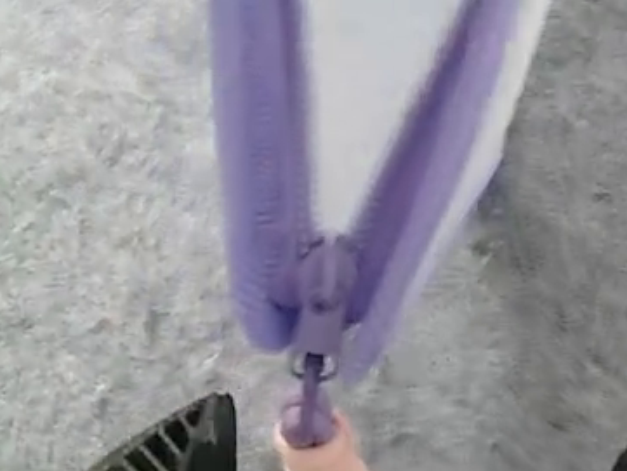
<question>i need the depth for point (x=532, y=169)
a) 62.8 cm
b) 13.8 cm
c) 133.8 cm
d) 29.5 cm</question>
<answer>d) 29.5 cm</answer>
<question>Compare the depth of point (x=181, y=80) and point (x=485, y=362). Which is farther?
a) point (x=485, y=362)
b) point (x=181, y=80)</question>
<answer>b) point (x=181, y=80)</answer>
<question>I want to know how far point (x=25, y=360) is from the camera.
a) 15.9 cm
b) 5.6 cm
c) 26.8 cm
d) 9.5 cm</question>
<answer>c) 26.8 cm</answer>
